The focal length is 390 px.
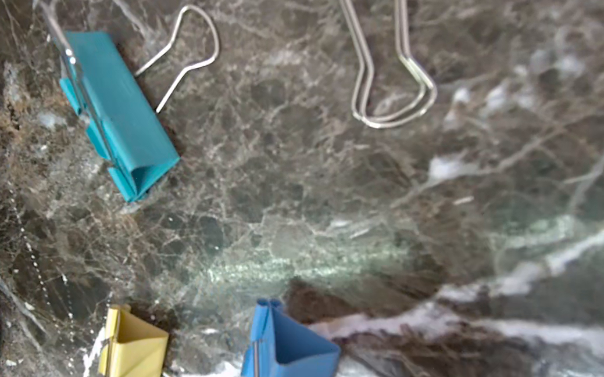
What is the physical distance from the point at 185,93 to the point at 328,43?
5.1 cm

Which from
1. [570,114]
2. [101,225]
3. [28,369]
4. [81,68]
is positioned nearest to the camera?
[570,114]

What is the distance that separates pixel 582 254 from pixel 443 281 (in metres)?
0.032

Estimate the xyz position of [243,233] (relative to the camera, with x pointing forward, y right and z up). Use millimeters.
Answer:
(132, -21, -15)

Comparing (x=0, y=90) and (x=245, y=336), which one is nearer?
(x=245, y=336)

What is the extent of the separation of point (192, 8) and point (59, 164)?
0.083 metres

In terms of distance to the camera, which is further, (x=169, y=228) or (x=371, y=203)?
(x=169, y=228)

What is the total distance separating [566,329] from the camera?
106 mm

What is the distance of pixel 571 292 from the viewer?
0.105m

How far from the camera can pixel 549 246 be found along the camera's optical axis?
0.107 metres

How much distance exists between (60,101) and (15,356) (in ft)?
0.410

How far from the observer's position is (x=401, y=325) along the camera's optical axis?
118 millimetres

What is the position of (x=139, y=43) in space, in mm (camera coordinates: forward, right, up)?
(141, -59, 47)

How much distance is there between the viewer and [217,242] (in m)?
0.136

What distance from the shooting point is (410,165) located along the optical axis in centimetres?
11.6

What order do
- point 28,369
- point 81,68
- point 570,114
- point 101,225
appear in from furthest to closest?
point 28,369, point 101,225, point 81,68, point 570,114

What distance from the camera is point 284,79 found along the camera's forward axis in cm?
12.6

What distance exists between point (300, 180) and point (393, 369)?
0.062 meters

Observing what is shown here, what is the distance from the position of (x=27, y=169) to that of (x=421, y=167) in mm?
162

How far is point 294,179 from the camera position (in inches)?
4.96

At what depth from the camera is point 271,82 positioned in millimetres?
127

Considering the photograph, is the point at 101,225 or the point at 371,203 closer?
the point at 371,203

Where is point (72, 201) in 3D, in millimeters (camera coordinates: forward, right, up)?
(156, -97, -5)
